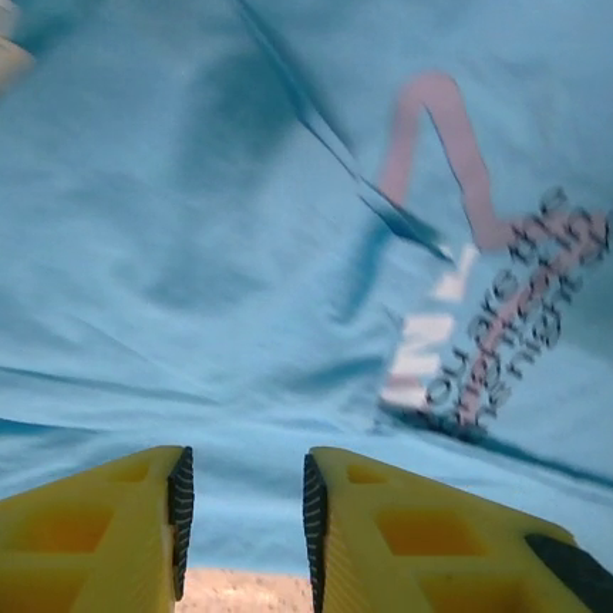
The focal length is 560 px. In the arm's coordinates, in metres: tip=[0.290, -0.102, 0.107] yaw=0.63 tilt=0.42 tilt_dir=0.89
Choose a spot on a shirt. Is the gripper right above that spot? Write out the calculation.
Shirt: at (184, 215)
Spot straight below the gripper: (127, 278)
Gap right in the picture ≈ 0.019 m
Gap up in the picture ≈ 0.019 m
Picture right, in the arm's axes = (cos(yaw), sin(yaw)) = (cos(0.63), sin(0.63)) = (0.808, 0.589)
Picture up, in the arm's axes = (-sin(yaw), cos(yaw)) = (-0.589, 0.808)
Move = gap right * picture right + gap up * picture up = 0.019 * (0.808, 0.589) + 0.019 * (-0.589, 0.808) = (0.004, 0.027) m
Target = tip + move = (0.290, -0.102) + (0.004, 0.027) = (0.294, -0.075) m
Length of the move = sqrt(0.004^2 + 0.027^2) = 0.027 m
Lined up (within 0.02 m)? 0.027 >= 0.02, so no
